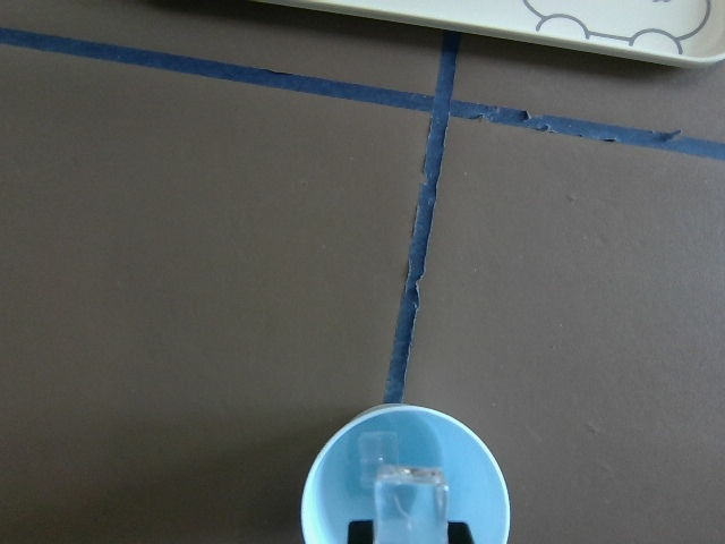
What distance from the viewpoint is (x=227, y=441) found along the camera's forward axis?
0.912 ft

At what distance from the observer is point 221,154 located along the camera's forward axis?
0.30 meters

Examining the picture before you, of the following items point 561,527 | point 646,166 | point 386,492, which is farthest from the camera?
point 646,166

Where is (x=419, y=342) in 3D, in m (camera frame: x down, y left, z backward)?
(0.039, -0.030, -0.284)

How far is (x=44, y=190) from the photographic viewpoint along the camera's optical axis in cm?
29.5

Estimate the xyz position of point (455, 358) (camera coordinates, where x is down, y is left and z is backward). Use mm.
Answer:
(48, -50, -283)

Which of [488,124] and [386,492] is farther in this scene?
[488,124]

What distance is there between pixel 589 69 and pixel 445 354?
183 mm

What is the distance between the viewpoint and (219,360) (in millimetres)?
283

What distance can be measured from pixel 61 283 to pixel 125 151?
0.08 meters

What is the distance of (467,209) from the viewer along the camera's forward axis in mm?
292

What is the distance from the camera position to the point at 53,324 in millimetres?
286

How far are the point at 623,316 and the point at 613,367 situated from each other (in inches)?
1.11

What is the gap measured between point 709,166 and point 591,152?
0.219ft

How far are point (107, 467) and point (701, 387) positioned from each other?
12.61 inches

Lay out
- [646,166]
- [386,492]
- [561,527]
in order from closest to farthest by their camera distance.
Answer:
[386,492]
[561,527]
[646,166]

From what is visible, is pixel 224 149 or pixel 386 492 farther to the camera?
pixel 224 149

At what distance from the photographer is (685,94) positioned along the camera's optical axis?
29.9 cm

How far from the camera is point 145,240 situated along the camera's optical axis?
0.955ft

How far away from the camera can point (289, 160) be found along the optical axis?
29.6 centimetres

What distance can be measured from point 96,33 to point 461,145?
0.729 feet

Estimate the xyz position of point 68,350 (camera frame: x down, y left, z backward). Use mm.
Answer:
(44, 160, -284)

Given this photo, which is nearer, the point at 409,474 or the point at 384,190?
the point at 409,474
